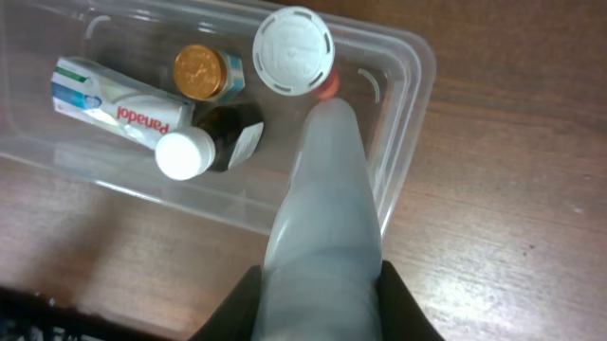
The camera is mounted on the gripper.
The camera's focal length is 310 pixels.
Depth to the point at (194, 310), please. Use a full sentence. The z-distance from the camera to the point at (194, 310) is 355 millimetres.
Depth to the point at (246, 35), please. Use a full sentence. The z-distance from the camera to the point at (246, 35) is 268 millimetres.
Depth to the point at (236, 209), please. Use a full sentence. The z-distance from the camera to the point at (236, 209) is 312 millimetres.
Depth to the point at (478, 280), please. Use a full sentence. The z-distance from the camera to the point at (478, 280) is 283 millimetres.
